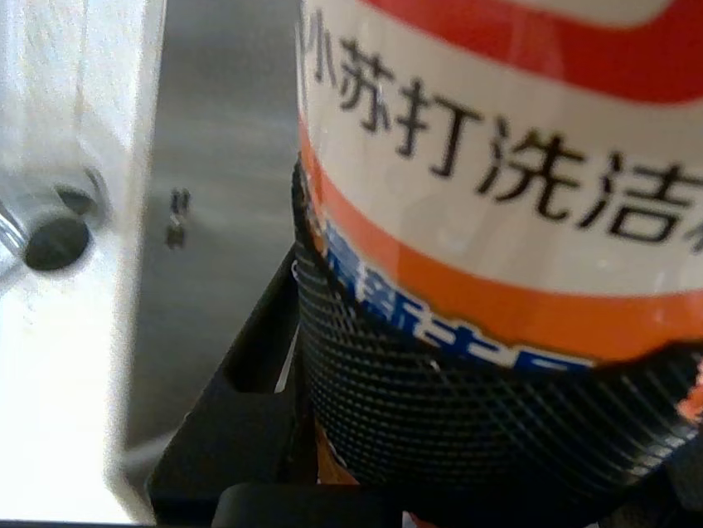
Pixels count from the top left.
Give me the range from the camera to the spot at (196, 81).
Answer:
Maybe 40.8 cm.
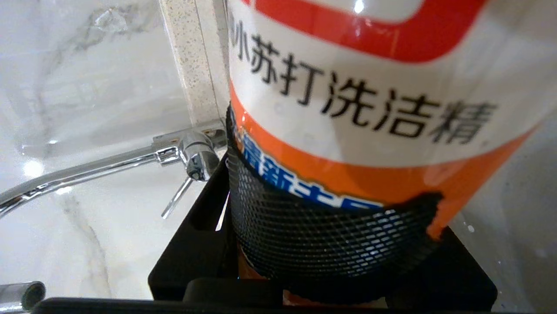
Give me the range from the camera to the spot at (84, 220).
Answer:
Maybe 45.9 cm.
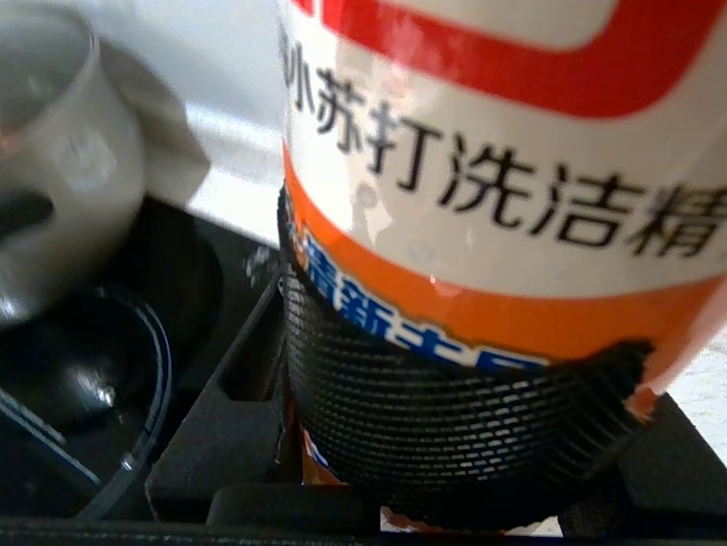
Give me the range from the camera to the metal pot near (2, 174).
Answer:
Maybe 26.5 cm.
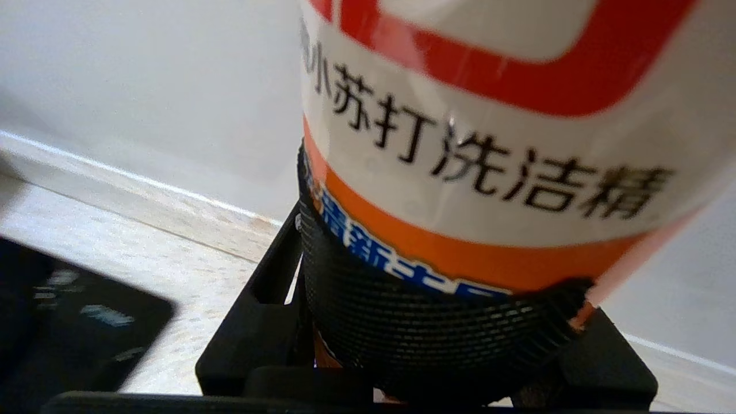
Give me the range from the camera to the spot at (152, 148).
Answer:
Maybe 26.7 cm.
